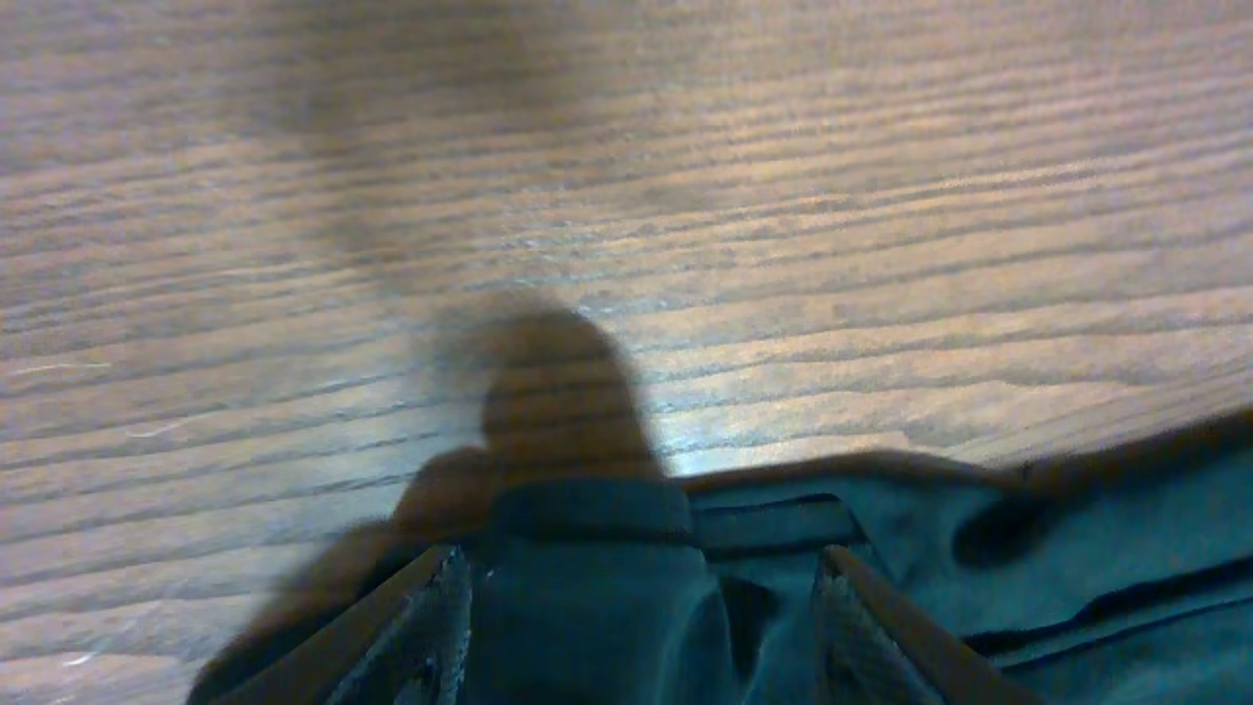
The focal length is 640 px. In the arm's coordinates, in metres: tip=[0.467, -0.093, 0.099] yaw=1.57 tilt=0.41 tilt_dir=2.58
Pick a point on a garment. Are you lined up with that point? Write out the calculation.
Garment: pixel (868, 588)
Spot straight below the gripper: (553, 423)
Gap right in the picture ≈ 0.026 m
Gap up in the picture ≈ 0.006 m (measured in the arm's xy plane; from this camera angle, the point appears below the landing spot)
Picture right, in the arm's axes = (cos(yaw), sin(yaw)) = (cos(1.57), sin(1.57)) = (0.001, 1.000)
Picture up, in the arm's axes = (-sin(yaw), cos(yaw)) = (-1.000, 0.001)
Move = gap right * picture right + gap up * picture up = 0.026 * (0.001, 1.000) + 0.006 * (-1.000, 0.001) = (-0.006, 0.026) m
Goal = tip + move = (0.467, -0.093) + (-0.006, 0.026) = (0.461, -0.067) m
Distance to move = sqrt((-0.006)^2 + 0.026^2) = 0.027 m
Lined up (within 0.02 m)? 0.027 >= 0.02, so no
